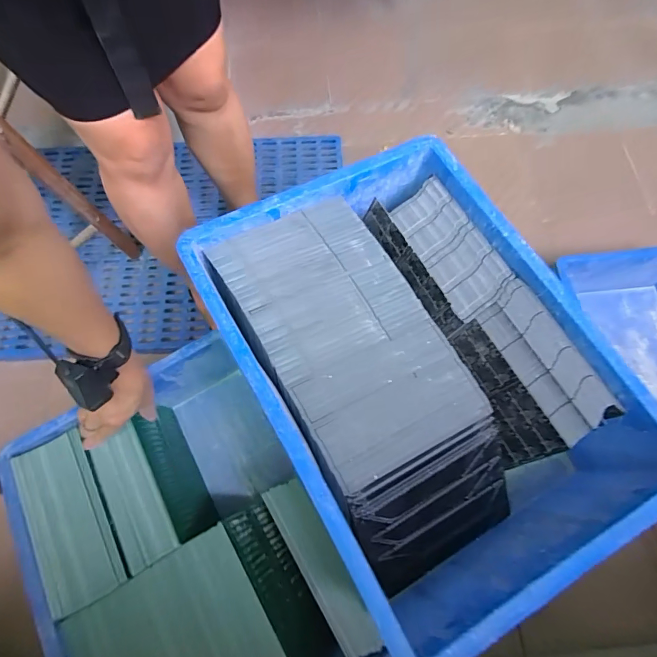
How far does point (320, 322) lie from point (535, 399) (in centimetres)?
24.7

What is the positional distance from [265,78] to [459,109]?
589mm

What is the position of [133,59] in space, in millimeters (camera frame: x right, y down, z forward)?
(-209, -288, 432)

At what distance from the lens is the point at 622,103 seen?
127.9 cm

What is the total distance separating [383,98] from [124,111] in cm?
99.1

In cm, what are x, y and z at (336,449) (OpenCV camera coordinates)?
(0.8, 11.8, 40.4)

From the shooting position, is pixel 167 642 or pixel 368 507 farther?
pixel 167 642

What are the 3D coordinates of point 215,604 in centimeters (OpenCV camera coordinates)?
(-13.7, 33.3, 50.0)

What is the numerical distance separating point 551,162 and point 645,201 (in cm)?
27.5

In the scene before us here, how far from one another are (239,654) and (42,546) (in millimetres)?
273

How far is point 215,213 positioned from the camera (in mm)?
1038

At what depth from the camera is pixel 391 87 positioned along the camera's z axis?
4.281 feet

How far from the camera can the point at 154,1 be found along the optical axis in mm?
440

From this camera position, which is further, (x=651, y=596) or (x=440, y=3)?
(x=440, y=3)

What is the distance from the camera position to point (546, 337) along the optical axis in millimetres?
460

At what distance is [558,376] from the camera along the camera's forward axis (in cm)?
45.1

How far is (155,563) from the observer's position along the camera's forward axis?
1.663 feet

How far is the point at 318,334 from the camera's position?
1.466ft

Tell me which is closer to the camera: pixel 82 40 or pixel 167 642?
pixel 82 40

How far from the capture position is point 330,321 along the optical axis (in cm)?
45.5

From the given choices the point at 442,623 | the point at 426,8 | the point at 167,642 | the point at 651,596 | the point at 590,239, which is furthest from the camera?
the point at 426,8

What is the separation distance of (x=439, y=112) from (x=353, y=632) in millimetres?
1252

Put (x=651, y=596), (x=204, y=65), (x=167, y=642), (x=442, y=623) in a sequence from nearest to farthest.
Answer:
(x=442, y=623) < (x=167, y=642) < (x=204, y=65) < (x=651, y=596)
